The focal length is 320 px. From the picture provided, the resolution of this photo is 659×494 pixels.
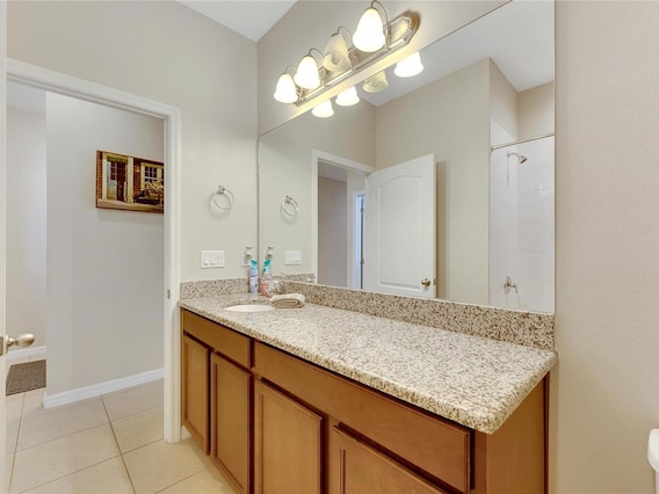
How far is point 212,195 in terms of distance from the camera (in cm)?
204

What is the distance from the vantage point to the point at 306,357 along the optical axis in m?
0.96

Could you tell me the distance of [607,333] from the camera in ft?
2.77

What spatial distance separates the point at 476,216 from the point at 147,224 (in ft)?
8.94

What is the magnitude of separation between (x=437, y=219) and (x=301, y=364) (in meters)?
0.80

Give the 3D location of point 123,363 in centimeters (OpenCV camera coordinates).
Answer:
(-173, 98, 267)

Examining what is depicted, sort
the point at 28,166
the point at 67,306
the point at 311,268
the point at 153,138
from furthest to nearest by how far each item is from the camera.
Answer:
the point at 28,166, the point at 153,138, the point at 67,306, the point at 311,268

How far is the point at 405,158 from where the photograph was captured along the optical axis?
4.74 ft

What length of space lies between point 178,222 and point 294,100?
1.01 metres

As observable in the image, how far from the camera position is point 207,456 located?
1.67 metres

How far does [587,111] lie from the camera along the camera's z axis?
34.7 inches

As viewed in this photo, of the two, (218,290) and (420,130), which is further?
(218,290)

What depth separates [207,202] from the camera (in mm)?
2010

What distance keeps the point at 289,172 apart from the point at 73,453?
80.8 inches

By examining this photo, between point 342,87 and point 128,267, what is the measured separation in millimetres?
2321

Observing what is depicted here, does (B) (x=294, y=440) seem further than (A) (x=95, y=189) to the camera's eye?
No

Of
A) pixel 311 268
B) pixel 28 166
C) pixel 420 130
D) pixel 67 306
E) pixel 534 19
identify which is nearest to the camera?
pixel 534 19

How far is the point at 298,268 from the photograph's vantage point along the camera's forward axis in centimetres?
206

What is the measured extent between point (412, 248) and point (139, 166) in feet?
8.33

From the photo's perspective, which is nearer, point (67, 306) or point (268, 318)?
point (268, 318)

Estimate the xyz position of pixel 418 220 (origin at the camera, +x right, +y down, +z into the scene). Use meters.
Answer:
(0.40, -0.12, 1.42)

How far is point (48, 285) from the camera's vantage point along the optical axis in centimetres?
235

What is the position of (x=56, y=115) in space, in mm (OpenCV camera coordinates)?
(-2051, -990, 2388)
